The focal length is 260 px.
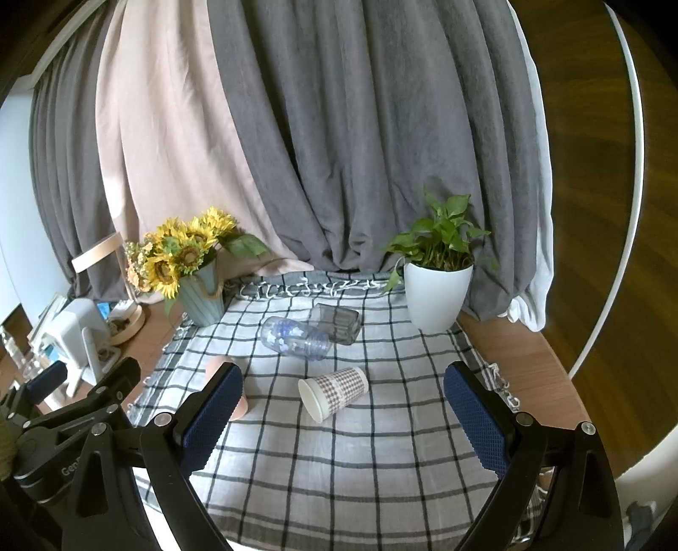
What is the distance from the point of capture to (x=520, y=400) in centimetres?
34.3

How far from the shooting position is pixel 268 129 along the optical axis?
458 millimetres

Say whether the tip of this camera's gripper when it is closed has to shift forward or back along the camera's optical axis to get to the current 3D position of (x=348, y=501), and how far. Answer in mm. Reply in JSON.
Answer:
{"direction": "forward", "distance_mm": 125}

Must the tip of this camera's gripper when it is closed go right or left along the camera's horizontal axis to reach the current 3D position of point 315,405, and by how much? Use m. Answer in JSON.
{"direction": "left", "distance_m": 0.038}

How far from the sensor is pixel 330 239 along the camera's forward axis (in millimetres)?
638

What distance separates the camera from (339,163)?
1.800 feet

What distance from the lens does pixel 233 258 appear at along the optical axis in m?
0.666

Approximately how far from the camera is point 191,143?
484 millimetres

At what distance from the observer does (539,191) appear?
0.385 meters

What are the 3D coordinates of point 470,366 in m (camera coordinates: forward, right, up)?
(0.424, 0.236, -0.140)

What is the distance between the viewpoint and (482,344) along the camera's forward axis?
475 millimetres

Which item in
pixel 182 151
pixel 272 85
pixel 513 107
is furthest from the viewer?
pixel 182 151

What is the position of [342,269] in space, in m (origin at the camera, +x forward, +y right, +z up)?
(0.709, 0.000, 0.056)

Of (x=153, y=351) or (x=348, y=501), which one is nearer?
(x=348, y=501)

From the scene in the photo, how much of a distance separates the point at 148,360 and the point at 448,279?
69.6 cm

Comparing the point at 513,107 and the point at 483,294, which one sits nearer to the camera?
the point at 513,107

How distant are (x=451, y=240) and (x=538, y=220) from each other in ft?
0.770

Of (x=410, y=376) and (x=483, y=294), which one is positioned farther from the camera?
(x=483, y=294)

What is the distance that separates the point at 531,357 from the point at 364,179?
1.652 feet

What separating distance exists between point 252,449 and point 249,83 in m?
0.681

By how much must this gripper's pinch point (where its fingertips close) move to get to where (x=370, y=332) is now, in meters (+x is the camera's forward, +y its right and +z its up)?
(0.412, 0.057, -0.052)

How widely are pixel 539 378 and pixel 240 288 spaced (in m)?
0.754

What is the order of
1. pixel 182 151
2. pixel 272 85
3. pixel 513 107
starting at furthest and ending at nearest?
pixel 182 151
pixel 272 85
pixel 513 107

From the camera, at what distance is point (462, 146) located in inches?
15.99

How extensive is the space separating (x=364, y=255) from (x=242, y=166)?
1.308 feet

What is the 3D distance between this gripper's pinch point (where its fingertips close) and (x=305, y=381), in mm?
255

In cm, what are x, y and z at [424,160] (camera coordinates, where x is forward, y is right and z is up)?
(47.0, 16.8, 26.6)
